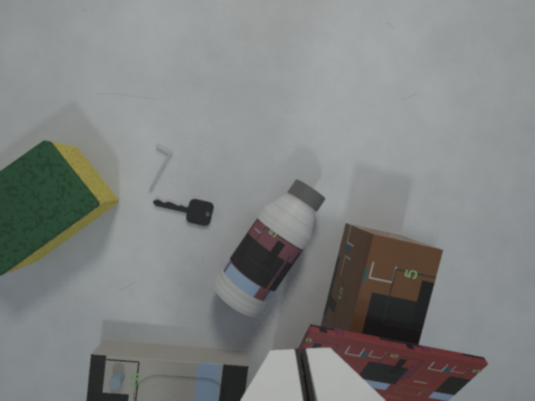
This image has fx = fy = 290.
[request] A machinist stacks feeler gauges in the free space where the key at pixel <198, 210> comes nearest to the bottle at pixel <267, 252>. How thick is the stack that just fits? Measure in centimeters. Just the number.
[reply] 3
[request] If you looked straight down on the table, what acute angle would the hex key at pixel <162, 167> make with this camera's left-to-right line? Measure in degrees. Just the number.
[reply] 61
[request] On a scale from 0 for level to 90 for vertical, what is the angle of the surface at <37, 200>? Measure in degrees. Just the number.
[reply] 0
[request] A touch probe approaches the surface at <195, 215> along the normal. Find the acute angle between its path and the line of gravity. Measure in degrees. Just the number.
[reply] 0
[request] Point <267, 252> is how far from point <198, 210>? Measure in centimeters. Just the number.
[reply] 8
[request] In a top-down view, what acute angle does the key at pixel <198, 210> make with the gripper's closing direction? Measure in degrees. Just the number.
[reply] 16
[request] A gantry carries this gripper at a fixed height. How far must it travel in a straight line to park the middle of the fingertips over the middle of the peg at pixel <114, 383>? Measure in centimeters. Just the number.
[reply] 16
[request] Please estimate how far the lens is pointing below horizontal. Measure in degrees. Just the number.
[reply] 84
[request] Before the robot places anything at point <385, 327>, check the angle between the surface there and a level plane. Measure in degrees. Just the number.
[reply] 0
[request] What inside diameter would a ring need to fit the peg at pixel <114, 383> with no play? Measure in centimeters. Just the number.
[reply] 1
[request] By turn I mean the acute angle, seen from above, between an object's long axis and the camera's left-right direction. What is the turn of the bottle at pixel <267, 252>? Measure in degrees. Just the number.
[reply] 56
